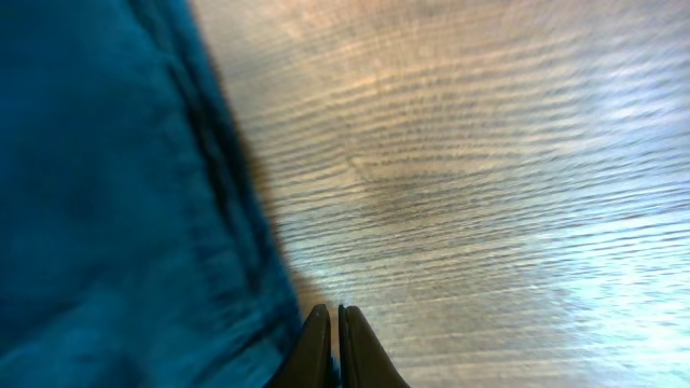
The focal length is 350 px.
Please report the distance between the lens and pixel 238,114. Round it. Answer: around 12 centimetres
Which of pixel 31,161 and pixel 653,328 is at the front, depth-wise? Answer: pixel 653,328
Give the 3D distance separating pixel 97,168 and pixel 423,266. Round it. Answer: around 13 centimetres
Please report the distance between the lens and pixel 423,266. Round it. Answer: around 12 centimetres
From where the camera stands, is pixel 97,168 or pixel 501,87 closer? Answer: pixel 501,87
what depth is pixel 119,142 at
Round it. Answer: around 13 centimetres
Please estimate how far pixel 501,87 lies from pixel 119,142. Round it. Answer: around 13 centimetres
